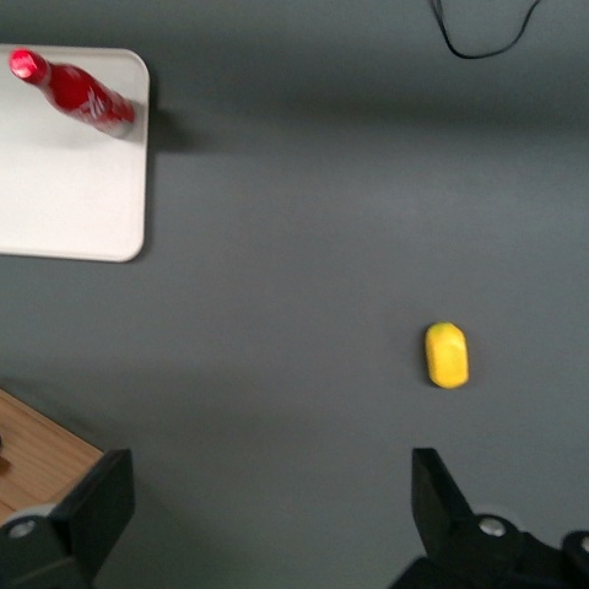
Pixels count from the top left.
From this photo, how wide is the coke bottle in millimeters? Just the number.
50

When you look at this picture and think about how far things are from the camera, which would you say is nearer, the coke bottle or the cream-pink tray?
coke bottle

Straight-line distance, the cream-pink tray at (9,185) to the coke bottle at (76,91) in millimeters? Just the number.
223

